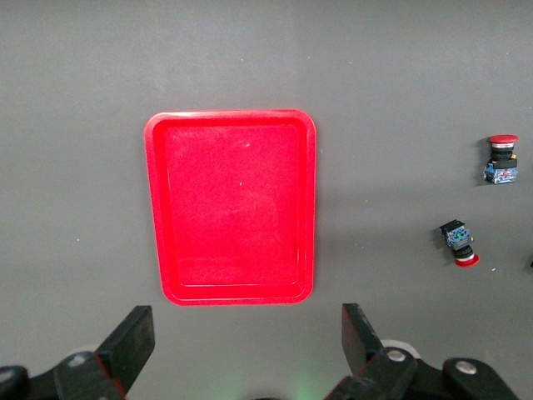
How far in the gripper's pointing direction does the red tray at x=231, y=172 lie beyond the fingertips? In cm, please. Number only.
Answer: 38
In the image from the wrist camera, what shift lines the gripper up on the red tray? In cm, please. Number only. Positive means right and up.
Answer: [-5, 8]
